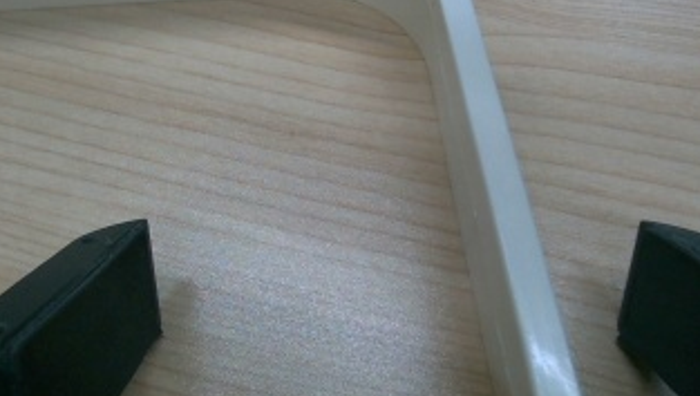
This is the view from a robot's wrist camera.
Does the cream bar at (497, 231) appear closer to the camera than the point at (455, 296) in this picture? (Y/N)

Y.

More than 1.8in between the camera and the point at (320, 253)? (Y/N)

Y.

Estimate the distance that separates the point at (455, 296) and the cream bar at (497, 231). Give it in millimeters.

29mm.

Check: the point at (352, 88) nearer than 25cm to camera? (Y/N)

Y.

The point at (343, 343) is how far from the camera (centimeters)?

9.8cm.

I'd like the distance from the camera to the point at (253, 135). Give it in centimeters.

12.1cm.

